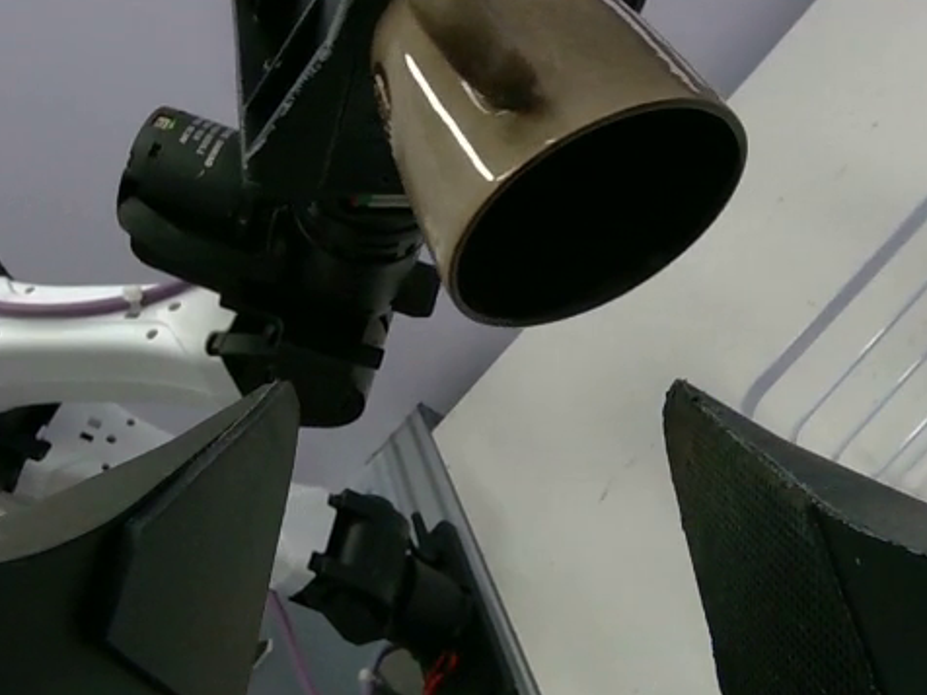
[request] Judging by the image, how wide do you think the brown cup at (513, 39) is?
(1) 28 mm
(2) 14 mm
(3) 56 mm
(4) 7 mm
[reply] 3
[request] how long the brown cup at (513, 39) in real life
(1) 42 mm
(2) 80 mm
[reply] 2
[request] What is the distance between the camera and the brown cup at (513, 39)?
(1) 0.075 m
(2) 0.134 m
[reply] 2
